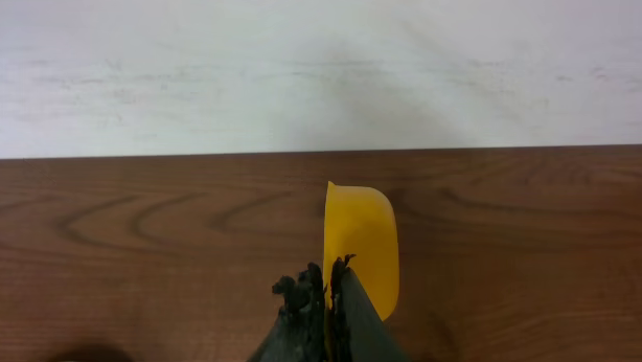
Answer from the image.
Taking depth into account, point column 545, row 257 and point column 158, row 346 are 0.457 m apart.
Depth-wise, of point column 158, row 346 and point column 32, row 207, the nearer is point column 158, row 346.
A string stretched from point column 509, row 21 to point column 517, row 63 would measure 0.059 m.
Between point column 577, row 310 and point column 162, row 150, the distance is 0.554 m.
Of point column 577, row 310 and point column 162, row 150, the one farther from the camera is point column 162, row 150.
Measured from the camera, point column 509, row 21 is 0.324 m away.
Point column 545, row 257 sits 0.413 m from the camera.
